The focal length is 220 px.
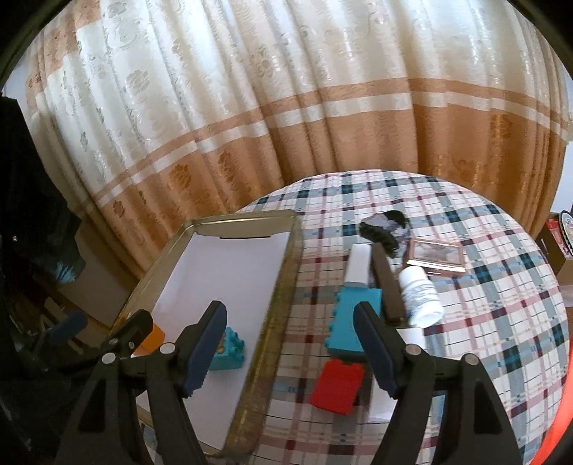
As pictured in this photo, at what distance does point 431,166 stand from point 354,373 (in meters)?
0.486

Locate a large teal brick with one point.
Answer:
(348, 326)

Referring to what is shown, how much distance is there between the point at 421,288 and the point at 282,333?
0.138 metres

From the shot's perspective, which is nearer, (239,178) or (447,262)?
(447,262)

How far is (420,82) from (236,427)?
0.591m

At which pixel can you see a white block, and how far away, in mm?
[358, 265], 208 mm

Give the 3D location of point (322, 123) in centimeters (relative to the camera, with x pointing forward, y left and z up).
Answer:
(40.6, -7.1, 25.7)

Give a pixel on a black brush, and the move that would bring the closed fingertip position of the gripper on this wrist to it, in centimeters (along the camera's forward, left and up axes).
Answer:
(385, 229), offset (11.7, -11.5, 5.7)

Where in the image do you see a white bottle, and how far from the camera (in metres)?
[421,290], 0.167 metres

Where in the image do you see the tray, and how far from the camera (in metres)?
(287, 272), 0.223 metres

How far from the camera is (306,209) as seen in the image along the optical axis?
14.67 inches

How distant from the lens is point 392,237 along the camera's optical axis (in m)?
0.234

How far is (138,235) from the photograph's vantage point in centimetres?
78.6

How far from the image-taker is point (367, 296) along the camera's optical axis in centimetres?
18.7

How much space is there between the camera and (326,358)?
184 millimetres

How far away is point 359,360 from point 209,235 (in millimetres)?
296

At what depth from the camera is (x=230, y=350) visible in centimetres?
17.2

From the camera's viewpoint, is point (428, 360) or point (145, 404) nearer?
point (428, 360)

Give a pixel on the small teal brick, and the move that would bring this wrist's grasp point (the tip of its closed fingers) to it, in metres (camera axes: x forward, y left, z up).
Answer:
[231,352], offset (0.041, 0.051, -0.056)

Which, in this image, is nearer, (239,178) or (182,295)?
(182,295)

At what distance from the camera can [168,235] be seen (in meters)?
0.730

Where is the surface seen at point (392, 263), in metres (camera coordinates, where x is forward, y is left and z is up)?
(0.241, -0.123, -0.020)

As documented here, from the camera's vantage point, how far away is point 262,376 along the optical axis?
0.149 m
